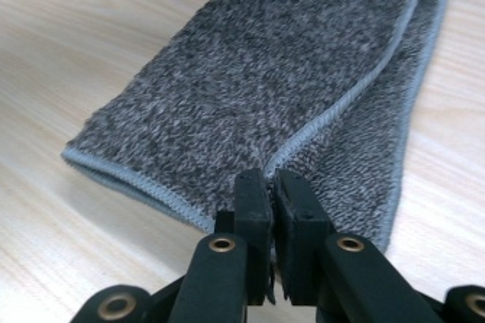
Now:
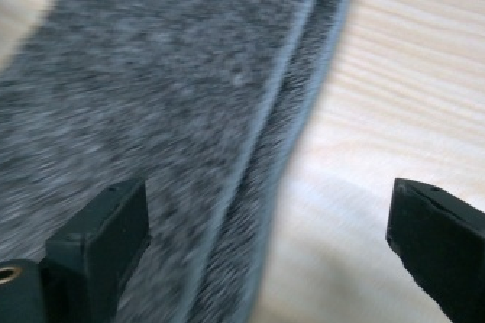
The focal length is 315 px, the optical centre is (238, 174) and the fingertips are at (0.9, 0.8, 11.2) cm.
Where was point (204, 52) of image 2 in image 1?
[337, 30]
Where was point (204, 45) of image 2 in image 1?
[337, 24]
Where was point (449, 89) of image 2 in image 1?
out of view
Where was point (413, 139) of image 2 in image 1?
out of view
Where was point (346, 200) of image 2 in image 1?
[460, 148]
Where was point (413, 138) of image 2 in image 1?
out of view
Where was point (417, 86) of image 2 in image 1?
out of view
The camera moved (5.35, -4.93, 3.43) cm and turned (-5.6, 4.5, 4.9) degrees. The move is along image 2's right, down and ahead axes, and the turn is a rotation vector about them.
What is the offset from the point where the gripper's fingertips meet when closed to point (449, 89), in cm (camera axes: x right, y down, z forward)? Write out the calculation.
Same point in image 1: out of view, so can't triangulate
Estimated depth ≈ 15.6 cm
Right of the camera = (x − centre x) × depth / focal length = (449 − 238) × 15.6 / 315 = 10.4 cm
Down from the camera = (y − centre y) × depth / focal length = (89 − 174) × 15.6 / 315 = -4.2 cm
From the fingertips = (right, down, depth) − fingertips = (10.4, -4.2, 15.6) − (0.9, 0.8, 11.2) = (9.5, -5.0, 4.4) cm
Between the fingers? no
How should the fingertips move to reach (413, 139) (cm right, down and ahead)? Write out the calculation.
Same point in image 1: out of view, so can't triangulate
Estimated depth ≈ 14.4 cm
Right of the camera = (x − centre x) × depth / focal length = (413 − 238) × 14.4 / 315 = 8.0 cm
Down from the camera = (y − centre y) × depth / focal length = (139 − 174) × 14.4 / 315 = -1.6 cm
From the fingertips = (right, down, depth) − fingertips = (8.0, -1.6, 14.4) − (0.9, 0.8, 11.2) = (7.1, -2.4, 3.2) cm
Between the fingers? no
